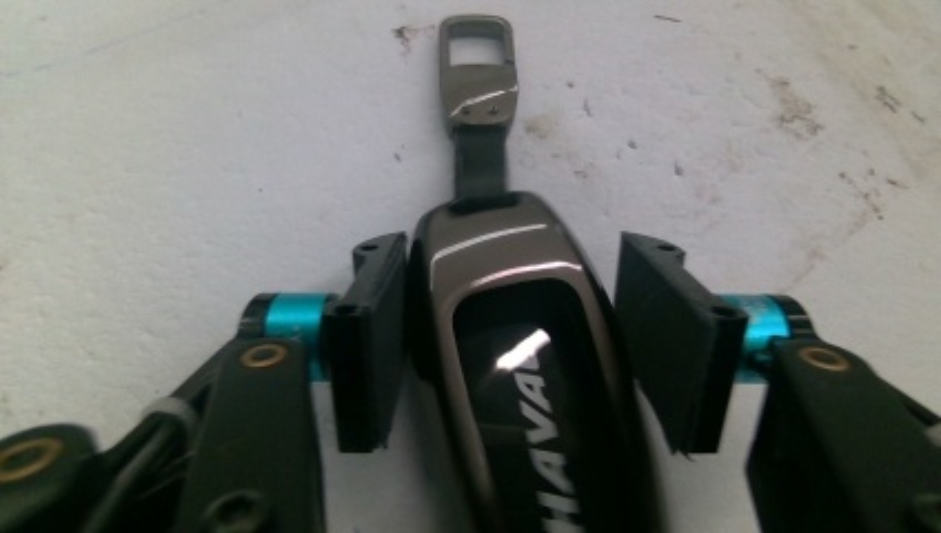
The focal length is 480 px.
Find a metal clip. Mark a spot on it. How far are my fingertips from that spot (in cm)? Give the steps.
Where the fingertips would meet: at (511, 298), depth ~ 11.4 cm
Metal clip: at (478, 85), depth ~ 13.0 cm
Ahead = object depth - fingertip depth = 13.0 - 11.4 = 1.6 cm
Right of the fingertips ~ -0.8 cm
Down from the fingertips ~ -5.6 cm
Distance = sqrt(ahead**2 + right**2 + down**2) = sqrt(1.6**2 + (-0.8)**2 + (-5.6)**2) = 5.9 cm
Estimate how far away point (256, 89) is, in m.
0.133
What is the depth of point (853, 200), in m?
0.129
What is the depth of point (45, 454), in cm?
5.1
